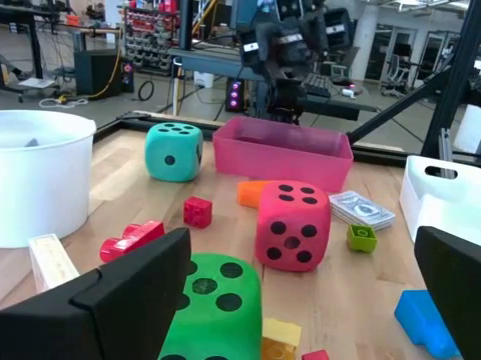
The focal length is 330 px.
Do you know how far the fingertips are from the red die @ (295, 215) (cm)? Roughly is fine. Don't use digits.
=> Twenty-three centimetres
Do I correct left or right to get aligned with the pink bin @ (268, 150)?
=> Left
From the wrist camera view, how far is the green die @ (361, 235) from the fingertips (cm)? Roughly is fine. Don't use digits.
=> Thirty-three centimetres
